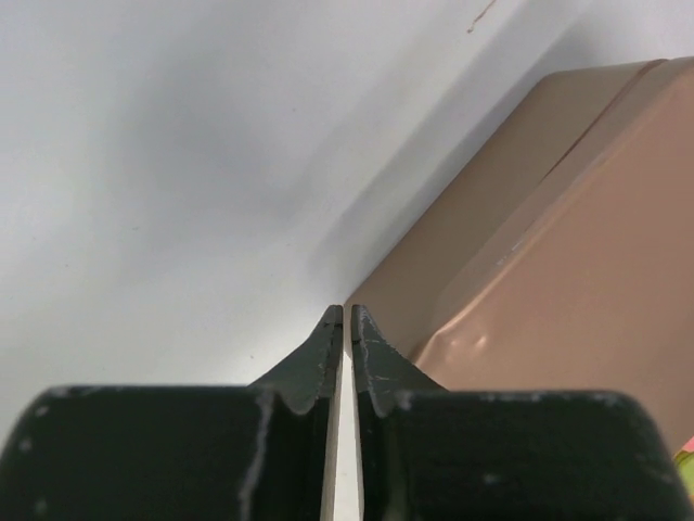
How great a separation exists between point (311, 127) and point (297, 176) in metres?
0.021

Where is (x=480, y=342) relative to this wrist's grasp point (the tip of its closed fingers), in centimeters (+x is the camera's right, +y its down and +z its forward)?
(5.0, 1.1, 0.6)

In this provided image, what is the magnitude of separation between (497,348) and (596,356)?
5.5cm

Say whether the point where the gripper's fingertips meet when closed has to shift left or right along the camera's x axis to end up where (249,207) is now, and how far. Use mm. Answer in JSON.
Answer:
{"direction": "left", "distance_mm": 41}

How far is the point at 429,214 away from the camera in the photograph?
0.667ft

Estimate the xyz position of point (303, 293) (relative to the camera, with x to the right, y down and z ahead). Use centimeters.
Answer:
(-2.2, 1.4, 20.0)

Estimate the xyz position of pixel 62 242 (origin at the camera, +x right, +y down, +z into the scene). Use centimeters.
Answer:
(-11.0, -0.8, 15.9)

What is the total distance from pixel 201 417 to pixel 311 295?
0.556 ft

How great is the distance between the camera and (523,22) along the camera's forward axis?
0.635ft

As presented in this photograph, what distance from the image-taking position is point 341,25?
0.168m

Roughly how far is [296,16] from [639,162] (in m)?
0.138

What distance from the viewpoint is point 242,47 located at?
0.159 metres

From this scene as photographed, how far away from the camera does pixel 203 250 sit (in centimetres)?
17.8

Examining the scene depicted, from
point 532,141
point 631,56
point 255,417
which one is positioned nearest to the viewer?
point 255,417

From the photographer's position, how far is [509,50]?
19.6cm

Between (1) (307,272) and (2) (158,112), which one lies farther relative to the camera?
(1) (307,272)

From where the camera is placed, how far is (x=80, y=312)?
6.67 inches

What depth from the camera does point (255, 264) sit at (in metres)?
0.188

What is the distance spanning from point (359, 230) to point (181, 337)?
9.3 cm

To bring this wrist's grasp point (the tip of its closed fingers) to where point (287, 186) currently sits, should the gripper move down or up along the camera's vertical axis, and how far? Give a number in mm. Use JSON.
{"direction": "up", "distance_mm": 51}

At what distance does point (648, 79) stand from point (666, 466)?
168 millimetres

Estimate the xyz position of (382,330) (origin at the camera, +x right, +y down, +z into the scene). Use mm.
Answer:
(13, 26, 169)

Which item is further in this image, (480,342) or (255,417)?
(480,342)

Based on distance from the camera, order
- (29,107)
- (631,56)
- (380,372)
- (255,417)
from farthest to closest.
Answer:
(631,56) > (29,107) > (380,372) > (255,417)

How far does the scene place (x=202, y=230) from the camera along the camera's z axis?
0.175 m

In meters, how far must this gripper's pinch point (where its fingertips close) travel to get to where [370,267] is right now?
0.061
